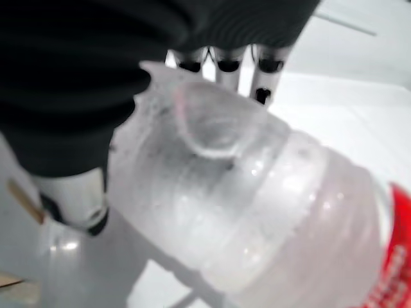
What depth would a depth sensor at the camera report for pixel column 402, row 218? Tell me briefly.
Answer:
8.5 centimetres, roughly.
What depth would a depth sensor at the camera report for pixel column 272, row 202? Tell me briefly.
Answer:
8.7 centimetres, roughly.
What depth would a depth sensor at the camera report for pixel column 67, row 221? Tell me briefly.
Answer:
7.9 centimetres, roughly.
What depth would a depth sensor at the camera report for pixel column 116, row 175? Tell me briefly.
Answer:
10.0 centimetres, roughly.
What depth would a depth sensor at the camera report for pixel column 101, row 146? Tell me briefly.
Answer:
6.1 centimetres, roughly.
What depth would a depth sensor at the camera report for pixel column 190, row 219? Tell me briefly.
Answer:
8.7 centimetres, roughly.
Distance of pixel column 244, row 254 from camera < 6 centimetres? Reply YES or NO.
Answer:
NO
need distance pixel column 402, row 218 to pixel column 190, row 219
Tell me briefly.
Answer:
Close to 9.0 centimetres.
